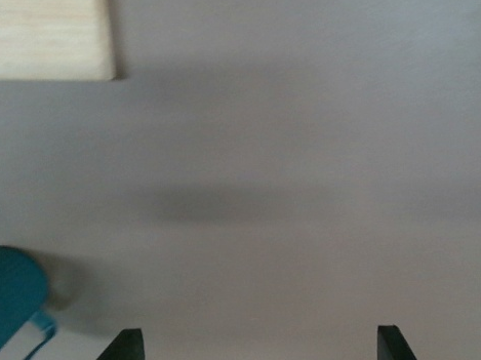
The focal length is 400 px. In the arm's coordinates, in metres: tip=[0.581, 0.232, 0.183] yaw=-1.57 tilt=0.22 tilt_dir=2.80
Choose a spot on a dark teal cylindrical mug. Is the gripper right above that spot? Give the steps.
Dark teal cylindrical mug: at (1, 282)
Going straight down, the gripper lands at: (288, 192)
Gap right in the image ~ -0.238 m
Gap up in the image ~ -0.066 m
Image right, in the arm's axes = (cos(yaw), sin(yaw)) = (cos(-1.57), sin(-1.57)) = (0.001, -1.000)
Image up, in the arm's axes = (-sin(yaw), cos(yaw)) = (1.000, 0.001)
Move = gap right * image right + gap up * image up = -0.238 * (0.001, -1.000) + (-0.066) * (1.000, 0.001) = (-0.066, 0.238) m
Goal = tip + move = (0.581, 0.232) + (-0.066, 0.238) = (0.515, 0.470) m
Distance to move = sqrt((-0.066)**2 + 0.238**2) = 0.247 m
Lined up (within 0.02 m)? 0.247 >= 0.02, so no
